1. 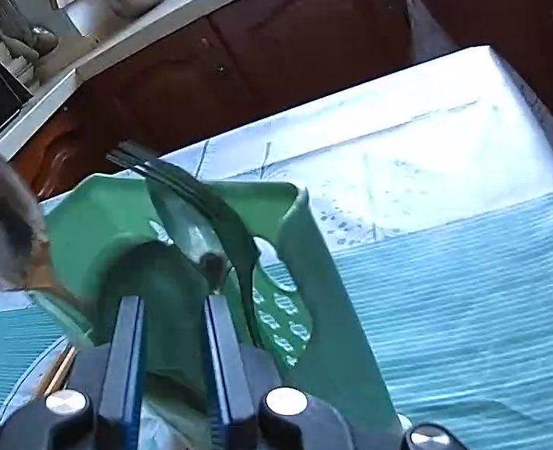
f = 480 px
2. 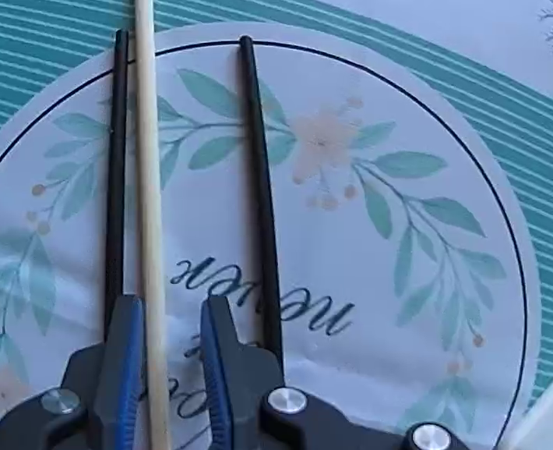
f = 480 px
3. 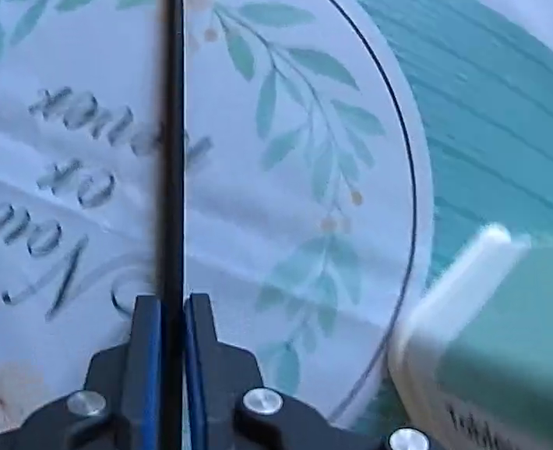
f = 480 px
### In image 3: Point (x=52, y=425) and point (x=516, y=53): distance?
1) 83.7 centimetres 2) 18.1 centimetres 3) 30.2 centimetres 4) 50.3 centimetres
2

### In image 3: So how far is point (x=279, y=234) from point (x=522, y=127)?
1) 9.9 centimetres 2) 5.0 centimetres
1

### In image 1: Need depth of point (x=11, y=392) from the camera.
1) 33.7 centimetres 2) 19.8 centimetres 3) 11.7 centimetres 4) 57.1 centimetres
1

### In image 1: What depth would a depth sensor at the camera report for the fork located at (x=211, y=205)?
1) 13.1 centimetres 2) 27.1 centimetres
1

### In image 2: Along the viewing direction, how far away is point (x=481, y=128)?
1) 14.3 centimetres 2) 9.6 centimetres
1

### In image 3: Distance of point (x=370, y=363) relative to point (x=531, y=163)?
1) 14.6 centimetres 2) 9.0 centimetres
2

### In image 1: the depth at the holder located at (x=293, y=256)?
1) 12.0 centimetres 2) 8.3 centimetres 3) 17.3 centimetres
1

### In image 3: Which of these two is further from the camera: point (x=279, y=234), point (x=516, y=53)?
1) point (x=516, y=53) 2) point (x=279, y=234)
1

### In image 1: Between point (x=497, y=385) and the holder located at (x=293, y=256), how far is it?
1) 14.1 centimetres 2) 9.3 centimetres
1

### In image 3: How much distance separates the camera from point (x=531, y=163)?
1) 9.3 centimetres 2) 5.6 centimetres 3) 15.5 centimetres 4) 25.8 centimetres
3

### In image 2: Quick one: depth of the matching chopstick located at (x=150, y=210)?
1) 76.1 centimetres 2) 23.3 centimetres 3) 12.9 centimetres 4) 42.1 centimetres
3

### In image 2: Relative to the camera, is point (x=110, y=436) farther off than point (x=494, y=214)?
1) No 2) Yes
1

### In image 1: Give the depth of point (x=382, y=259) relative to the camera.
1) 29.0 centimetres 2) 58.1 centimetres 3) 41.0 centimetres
1

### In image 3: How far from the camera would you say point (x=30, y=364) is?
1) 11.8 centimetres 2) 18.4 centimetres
1

